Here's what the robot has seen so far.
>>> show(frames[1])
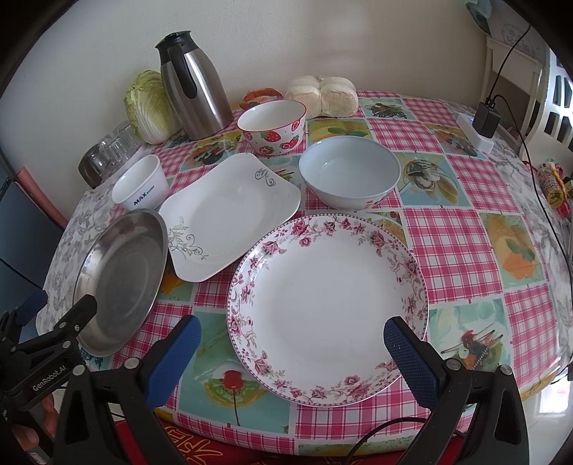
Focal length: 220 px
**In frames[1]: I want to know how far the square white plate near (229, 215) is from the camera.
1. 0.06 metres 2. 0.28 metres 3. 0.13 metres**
2. 0.28 metres

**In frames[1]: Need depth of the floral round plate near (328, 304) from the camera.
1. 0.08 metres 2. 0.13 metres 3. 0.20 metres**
3. 0.20 metres

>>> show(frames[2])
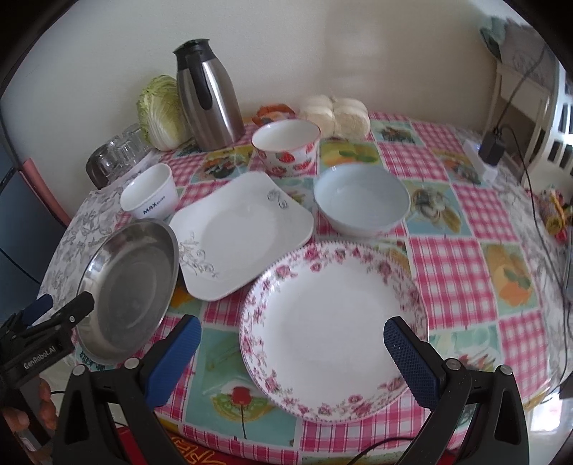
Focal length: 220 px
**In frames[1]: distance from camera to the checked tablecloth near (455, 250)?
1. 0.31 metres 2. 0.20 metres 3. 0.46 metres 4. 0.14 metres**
2. 0.20 metres

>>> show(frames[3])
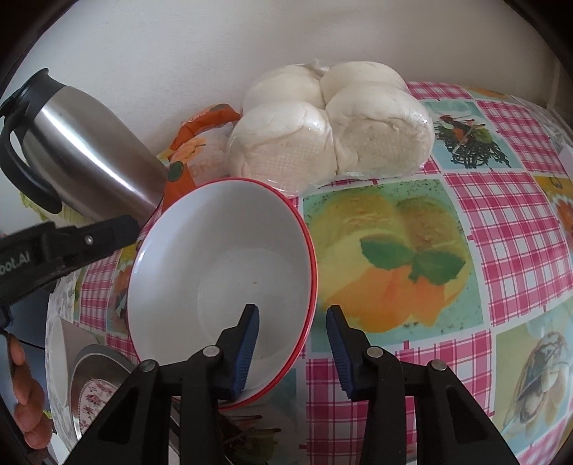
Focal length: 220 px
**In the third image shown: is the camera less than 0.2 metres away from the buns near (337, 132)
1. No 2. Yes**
2. Yes

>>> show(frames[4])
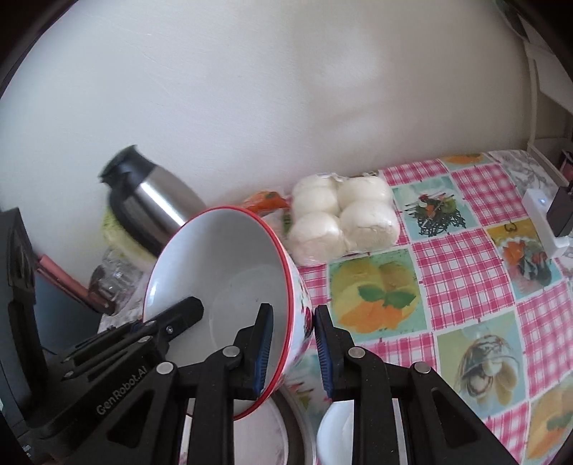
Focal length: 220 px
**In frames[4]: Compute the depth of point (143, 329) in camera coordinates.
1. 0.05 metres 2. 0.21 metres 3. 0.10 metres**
3. 0.10 metres

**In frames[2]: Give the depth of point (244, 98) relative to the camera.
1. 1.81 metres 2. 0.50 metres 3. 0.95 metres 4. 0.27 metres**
2. 0.50 metres

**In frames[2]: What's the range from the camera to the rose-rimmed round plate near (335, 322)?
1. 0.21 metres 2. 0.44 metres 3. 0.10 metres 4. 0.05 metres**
1. 0.21 metres

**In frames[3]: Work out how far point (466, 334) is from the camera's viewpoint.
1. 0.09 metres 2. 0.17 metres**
1. 0.09 metres

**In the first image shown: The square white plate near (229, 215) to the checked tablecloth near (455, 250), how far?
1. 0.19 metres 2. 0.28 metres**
2. 0.28 metres

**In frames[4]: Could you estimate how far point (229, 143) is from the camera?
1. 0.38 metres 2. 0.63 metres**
1. 0.38 metres

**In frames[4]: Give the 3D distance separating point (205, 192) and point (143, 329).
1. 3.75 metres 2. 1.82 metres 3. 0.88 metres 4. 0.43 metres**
4. 0.43 metres

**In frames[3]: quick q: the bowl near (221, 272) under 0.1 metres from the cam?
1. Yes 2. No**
2. No

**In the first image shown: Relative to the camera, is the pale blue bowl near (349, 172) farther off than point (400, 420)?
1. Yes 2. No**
1. Yes

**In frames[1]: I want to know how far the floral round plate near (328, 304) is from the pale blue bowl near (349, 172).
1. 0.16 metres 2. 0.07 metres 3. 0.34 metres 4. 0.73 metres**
1. 0.16 metres

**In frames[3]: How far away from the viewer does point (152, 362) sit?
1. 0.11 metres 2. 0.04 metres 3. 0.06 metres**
3. 0.06 metres

